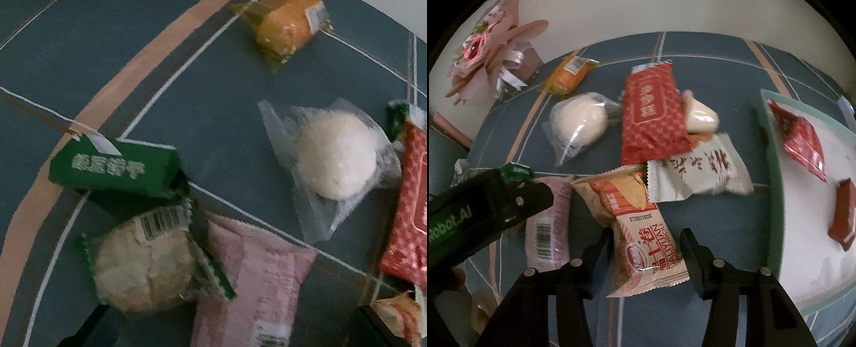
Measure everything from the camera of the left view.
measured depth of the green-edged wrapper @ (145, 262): 123 millimeters
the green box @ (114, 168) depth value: 127 millimeters
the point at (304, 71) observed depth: 218 millimeters
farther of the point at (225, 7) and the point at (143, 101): the point at (225, 7)
